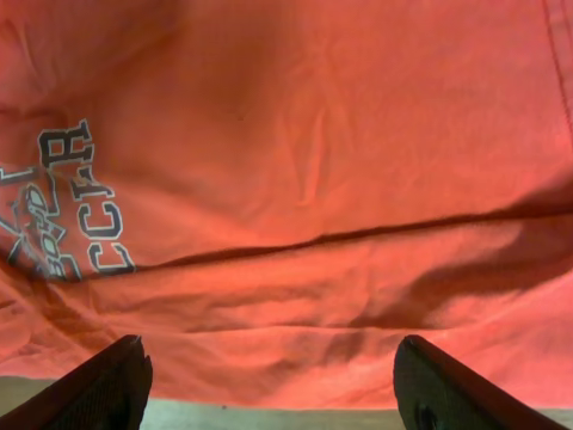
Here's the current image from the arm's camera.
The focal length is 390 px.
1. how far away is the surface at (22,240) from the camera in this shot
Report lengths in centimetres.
About 37 cm.
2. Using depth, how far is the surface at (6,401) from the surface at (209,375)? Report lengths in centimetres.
About 33 cm.
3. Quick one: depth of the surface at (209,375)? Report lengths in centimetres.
About 30 cm.
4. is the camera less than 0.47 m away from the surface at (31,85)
Yes.
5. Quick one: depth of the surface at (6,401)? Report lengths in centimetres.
About 45 cm.
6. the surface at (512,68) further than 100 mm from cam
Yes.
